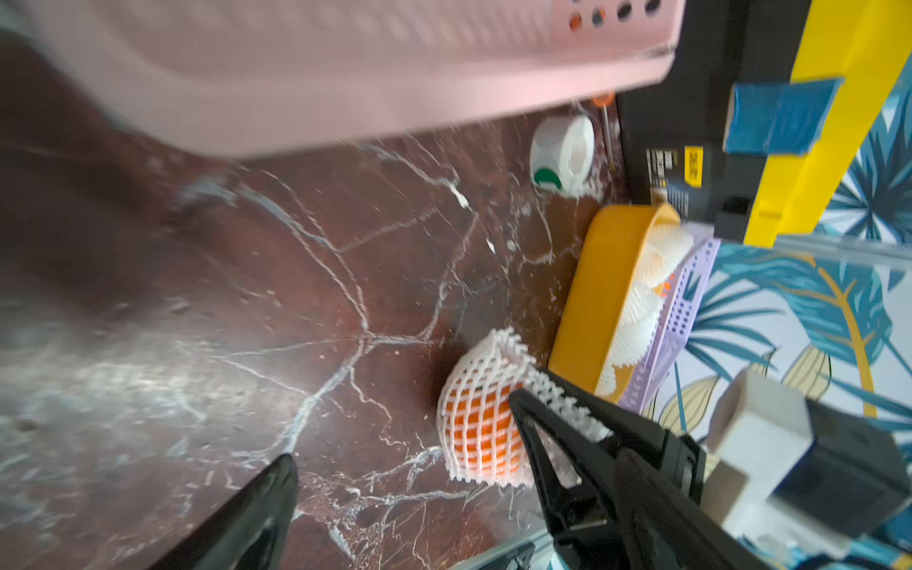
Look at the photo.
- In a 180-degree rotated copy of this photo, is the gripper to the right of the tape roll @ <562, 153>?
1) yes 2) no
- 1
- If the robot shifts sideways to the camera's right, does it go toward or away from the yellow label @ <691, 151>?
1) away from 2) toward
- 2
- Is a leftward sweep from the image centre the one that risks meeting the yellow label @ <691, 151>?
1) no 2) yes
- 1
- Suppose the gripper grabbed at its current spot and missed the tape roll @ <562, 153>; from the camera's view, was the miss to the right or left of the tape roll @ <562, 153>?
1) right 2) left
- 2
